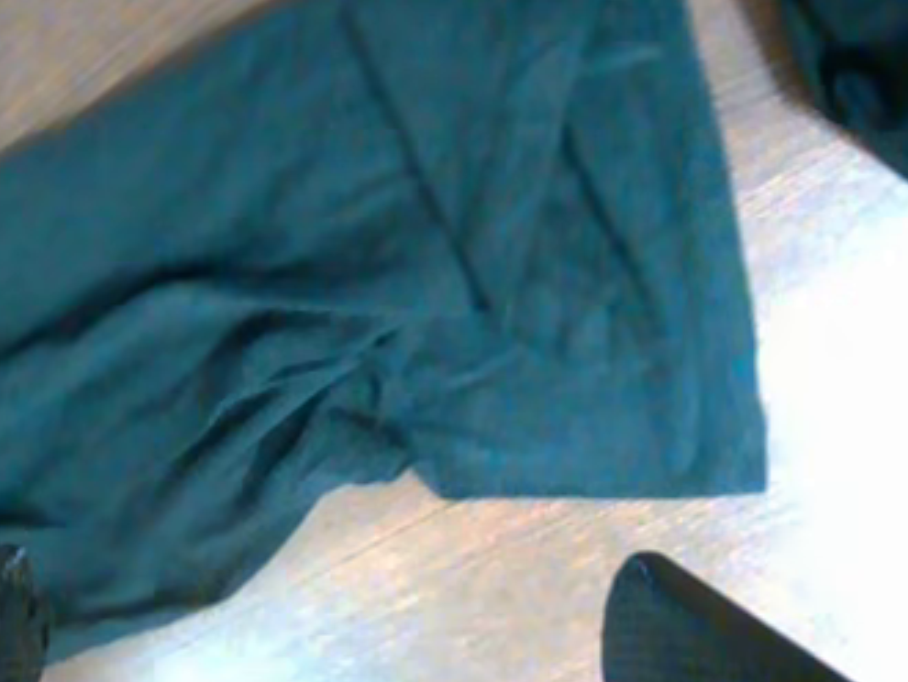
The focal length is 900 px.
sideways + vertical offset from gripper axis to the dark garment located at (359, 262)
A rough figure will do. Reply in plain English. Aligning the claw with the dark garment located at (359, 262) in gripper coordinates takes 1 in to the right and 4 in down.
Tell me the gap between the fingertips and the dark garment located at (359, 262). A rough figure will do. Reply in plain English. From the end effector fingertips to the dark garment located at (359, 262) it is 12 in.
